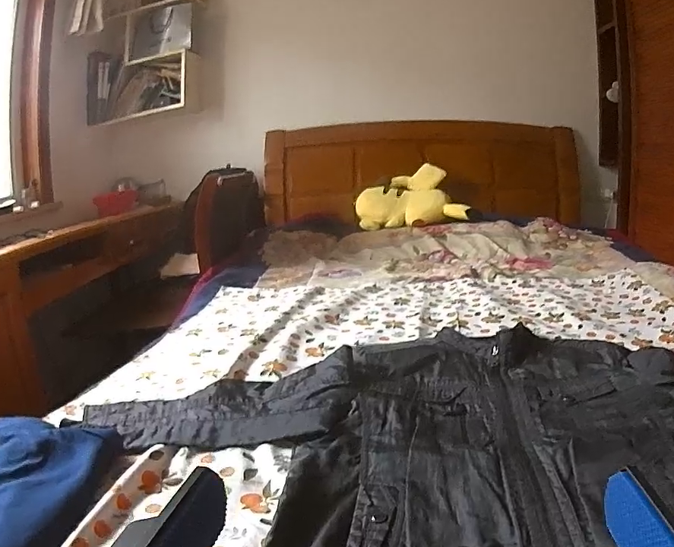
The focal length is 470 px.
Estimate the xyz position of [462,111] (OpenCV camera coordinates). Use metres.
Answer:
(0.577, -0.803, 2.126)

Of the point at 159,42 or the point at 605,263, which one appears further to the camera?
the point at 159,42

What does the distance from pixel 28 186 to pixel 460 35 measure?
2095 mm

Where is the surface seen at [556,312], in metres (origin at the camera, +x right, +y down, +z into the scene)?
(0.490, 0.080, 0.965)

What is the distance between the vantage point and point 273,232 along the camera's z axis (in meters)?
1.931

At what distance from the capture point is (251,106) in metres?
2.224

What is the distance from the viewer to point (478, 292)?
1148 millimetres

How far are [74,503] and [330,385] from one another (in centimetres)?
38.2

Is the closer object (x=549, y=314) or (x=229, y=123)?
(x=549, y=314)

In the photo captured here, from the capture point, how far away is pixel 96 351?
54.69 inches

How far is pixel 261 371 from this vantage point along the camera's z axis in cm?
77.1

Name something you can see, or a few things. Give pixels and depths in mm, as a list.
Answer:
- bed [494,308]: 1010 mm
- black jacket [479,513]: 377 mm

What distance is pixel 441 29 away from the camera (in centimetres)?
204.8

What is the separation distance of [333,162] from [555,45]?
4.176 feet

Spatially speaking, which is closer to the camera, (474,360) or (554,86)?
(474,360)

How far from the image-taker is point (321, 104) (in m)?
2.191

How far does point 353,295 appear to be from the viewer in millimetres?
1193

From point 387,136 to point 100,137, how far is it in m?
1.468
